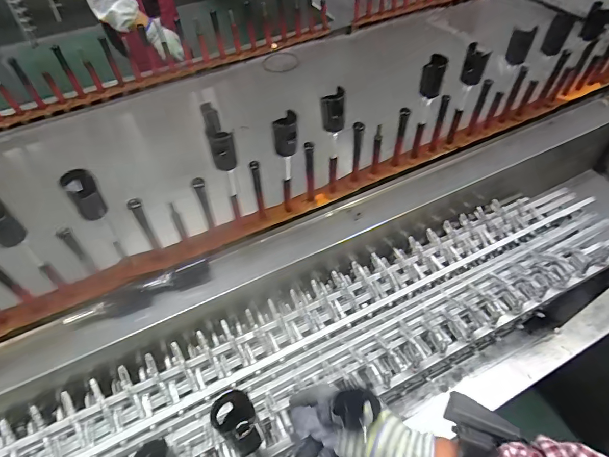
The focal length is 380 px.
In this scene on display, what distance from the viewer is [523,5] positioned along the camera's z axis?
126.9 cm

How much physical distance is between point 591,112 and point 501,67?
0.35m

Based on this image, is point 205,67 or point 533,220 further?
point 205,67

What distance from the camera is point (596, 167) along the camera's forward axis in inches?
41.95

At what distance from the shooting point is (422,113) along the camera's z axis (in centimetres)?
76.3

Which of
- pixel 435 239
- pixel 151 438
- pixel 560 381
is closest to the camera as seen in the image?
pixel 151 438

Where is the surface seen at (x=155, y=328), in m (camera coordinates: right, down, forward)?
(-0.282, 0.189, 0.722)

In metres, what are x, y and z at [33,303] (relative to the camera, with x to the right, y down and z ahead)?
(-0.442, 0.123, 0.624)

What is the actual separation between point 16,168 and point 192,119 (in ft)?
1.60

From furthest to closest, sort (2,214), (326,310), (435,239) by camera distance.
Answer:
(435,239) → (326,310) → (2,214)

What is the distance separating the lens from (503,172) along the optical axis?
37.02 inches

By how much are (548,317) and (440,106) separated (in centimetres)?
48.6

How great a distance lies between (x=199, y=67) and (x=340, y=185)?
0.65 metres

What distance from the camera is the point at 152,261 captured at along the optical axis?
2.239 feet

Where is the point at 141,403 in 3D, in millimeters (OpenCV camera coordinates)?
(-272, 292, 638)

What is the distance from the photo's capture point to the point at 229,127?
118.8 centimetres

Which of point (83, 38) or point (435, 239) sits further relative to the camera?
point (83, 38)

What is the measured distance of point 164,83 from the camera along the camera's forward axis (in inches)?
43.21

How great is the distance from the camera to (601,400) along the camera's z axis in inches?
46.14

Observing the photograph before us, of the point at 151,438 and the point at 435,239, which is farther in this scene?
the point at 435,239

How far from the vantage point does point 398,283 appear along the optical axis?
0.77m

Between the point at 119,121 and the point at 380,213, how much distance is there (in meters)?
0.74

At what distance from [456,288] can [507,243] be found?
174mm
